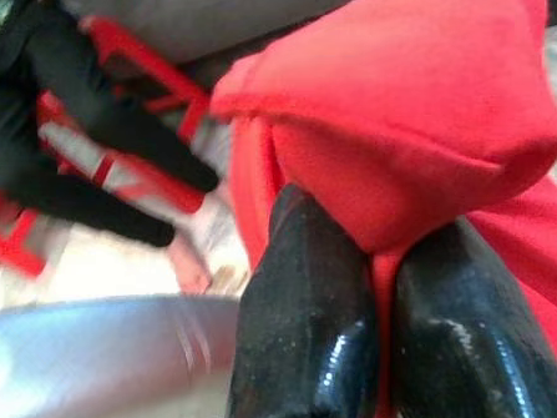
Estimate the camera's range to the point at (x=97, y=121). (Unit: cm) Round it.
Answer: 111 centimetres
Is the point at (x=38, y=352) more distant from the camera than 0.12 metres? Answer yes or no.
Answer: yes
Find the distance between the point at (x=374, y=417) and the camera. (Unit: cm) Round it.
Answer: 6 centimetres
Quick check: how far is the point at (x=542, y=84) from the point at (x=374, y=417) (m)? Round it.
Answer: 0.05 metres
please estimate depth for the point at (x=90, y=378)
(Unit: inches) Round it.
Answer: 11 inches
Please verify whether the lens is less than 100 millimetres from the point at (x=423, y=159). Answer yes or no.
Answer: yes
